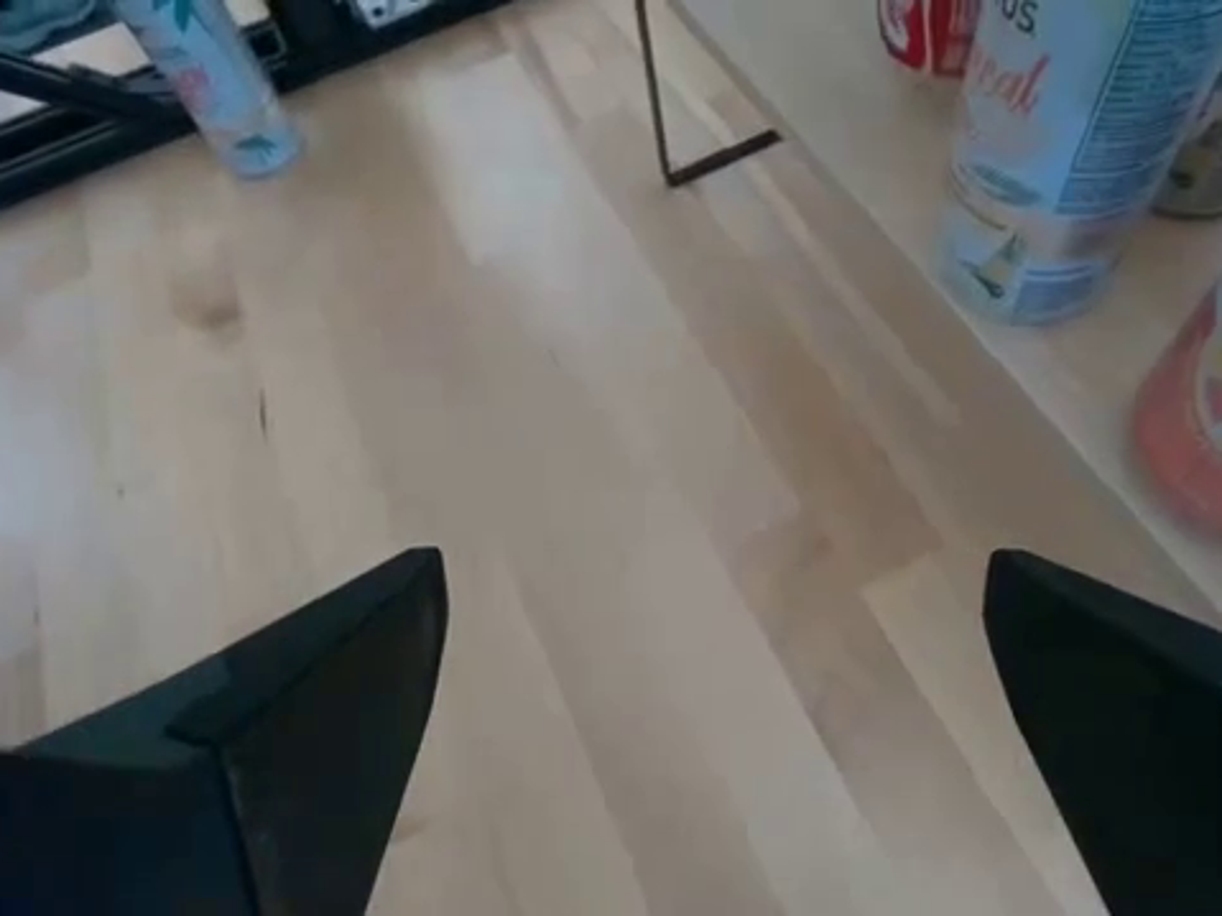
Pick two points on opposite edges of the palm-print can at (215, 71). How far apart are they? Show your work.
Physical span ~ 5.5 cm
Opposite edges: (179, 98), (249, 47)
Apparent span = sqrt((249 - 179)**2 + (98 - 47)**2) = 87 px
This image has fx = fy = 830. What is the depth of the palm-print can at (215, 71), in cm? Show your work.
Distance from the camera = focal length * physical span / apparent span = 830 * 5.5 / 87 = 52.5 cm
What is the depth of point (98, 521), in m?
0.456
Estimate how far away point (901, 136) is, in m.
0.308
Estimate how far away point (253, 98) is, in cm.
53.8
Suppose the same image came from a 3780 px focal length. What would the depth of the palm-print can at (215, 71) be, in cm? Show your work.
Distance from the camera = focal length * physical span / apparent span = 3780 * 5.5 / 87 = 239.0 cm
